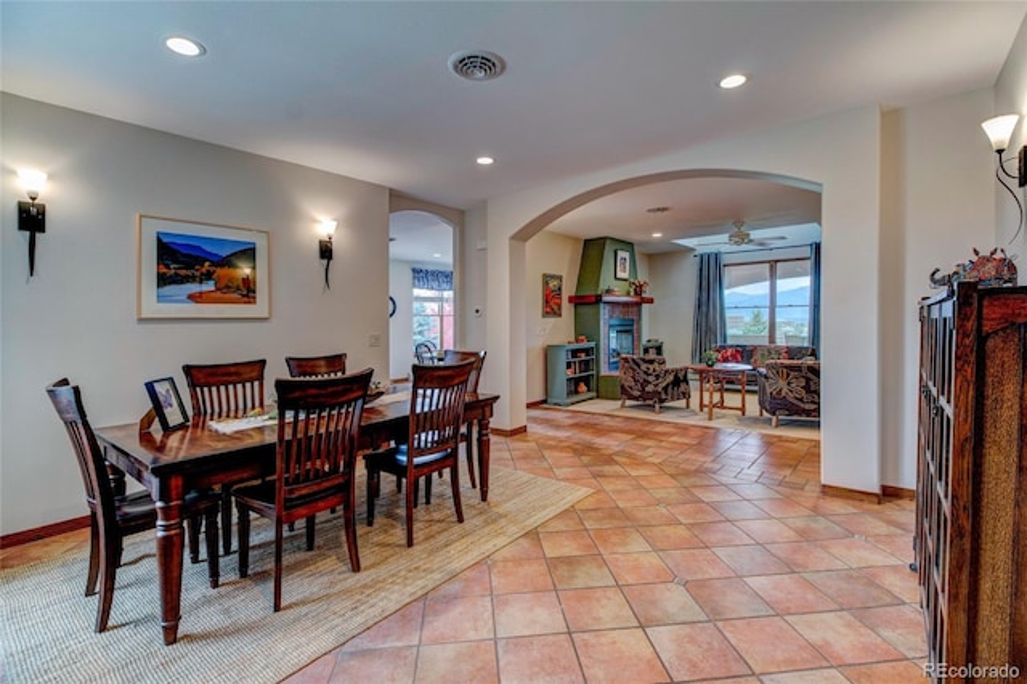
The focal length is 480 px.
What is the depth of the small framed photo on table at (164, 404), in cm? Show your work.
Edges: (157, 378), (177, 430)
Real span ≈ 27.7 cm
Span in pixels = √((177 - 157)² + (430 - 378)²) = 56 px
Depth = focal length · real span / span in pixels = 480 · 27.7 / 56 = 237.4 cm
